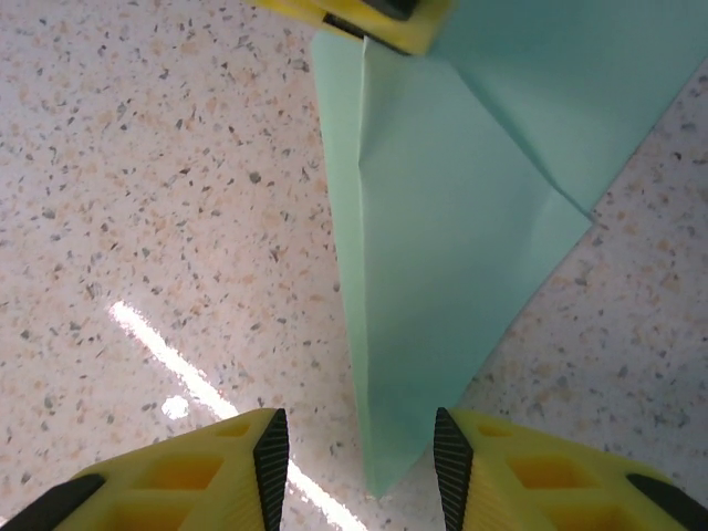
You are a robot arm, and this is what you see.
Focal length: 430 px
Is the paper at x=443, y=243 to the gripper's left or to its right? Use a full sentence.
With respect to the fingers, the paper at x=443, y=243 is located on the right.
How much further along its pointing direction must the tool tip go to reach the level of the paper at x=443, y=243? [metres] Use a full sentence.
The axial distance from the jaws to the paper at x=443, y=243 is 0.046 m.
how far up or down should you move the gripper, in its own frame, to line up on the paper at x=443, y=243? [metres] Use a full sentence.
In the end effector frame, the vertical misalignment between the approach axis and the paper at x=443, y=243 is 0.024 m up.
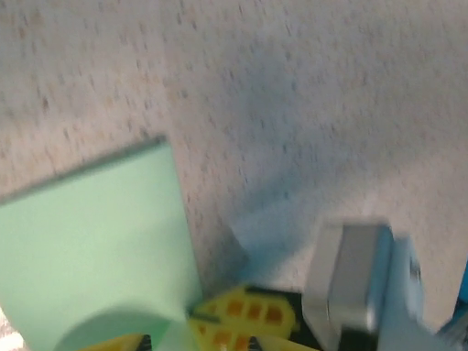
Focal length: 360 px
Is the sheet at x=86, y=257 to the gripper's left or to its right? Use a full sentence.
With respect to the fingers, the sheet at x=86, y=257 is located on the left.
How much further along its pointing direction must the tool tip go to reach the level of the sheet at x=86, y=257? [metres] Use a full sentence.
The axial distance from the jaws to the sheet at x=86, y=257 is 0.072 m.
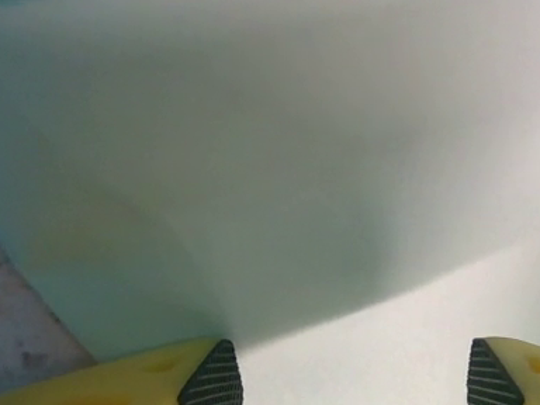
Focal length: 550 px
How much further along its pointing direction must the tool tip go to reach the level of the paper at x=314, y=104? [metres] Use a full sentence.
The axial distance from the jaws to the paper at x=314, y=104 is 0.020 m.
